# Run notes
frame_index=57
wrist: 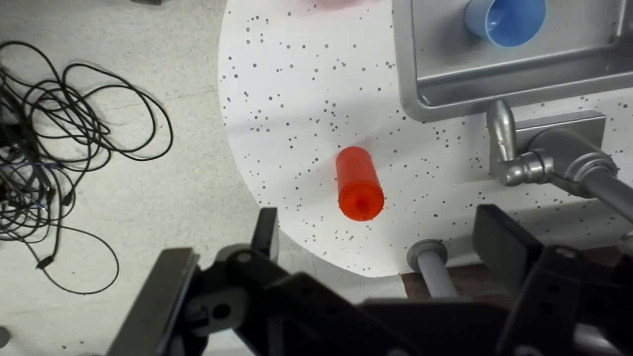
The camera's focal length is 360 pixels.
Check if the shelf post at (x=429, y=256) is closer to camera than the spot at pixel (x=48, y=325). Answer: yes
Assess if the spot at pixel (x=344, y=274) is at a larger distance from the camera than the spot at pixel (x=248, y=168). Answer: yes
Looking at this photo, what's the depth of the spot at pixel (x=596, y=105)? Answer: Somewhere near 324 millimeters.
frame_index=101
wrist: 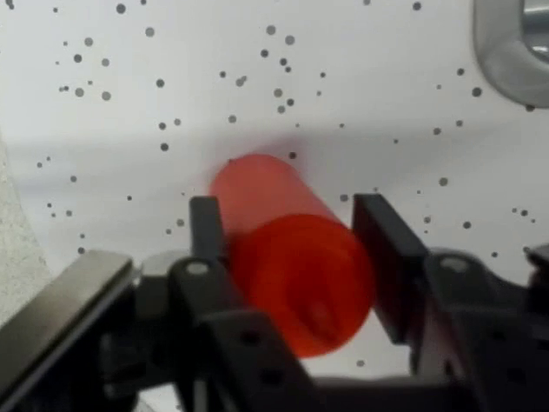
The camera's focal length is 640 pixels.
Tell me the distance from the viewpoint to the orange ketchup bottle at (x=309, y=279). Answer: Estimated at 142 millimeters.
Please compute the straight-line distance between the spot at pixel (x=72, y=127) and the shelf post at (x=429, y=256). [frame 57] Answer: About 936 millimeters, straight-line.
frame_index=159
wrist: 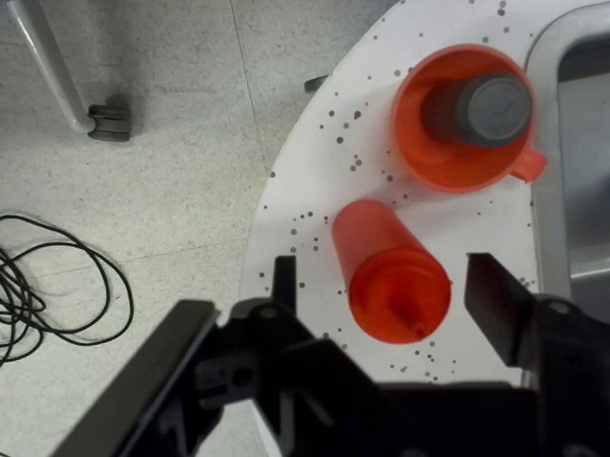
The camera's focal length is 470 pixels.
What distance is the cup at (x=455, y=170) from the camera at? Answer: 189 millimeters.
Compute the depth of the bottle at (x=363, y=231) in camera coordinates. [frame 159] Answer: Close to 173 millimeters.
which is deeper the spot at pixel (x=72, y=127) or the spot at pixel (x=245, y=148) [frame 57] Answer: The spot at pixel (x=72, y=127) is deeper.
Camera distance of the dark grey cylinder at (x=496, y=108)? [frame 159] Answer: Maybe 166 millimeters.
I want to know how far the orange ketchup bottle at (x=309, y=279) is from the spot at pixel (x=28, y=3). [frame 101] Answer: Just about 136 millimeters.
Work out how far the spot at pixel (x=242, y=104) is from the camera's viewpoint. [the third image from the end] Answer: 328 millimeters from the camera.
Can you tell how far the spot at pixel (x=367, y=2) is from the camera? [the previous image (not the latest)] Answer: That's 210 millimeters.
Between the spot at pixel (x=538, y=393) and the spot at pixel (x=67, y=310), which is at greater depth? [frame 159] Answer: The spot at pixel (x=67, y=310) is further away.
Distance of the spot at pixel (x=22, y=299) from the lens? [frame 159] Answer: It's roughly 843 millimeters from the lens.
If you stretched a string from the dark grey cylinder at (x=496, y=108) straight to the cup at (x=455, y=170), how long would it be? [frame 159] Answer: I get 31 millimeters.
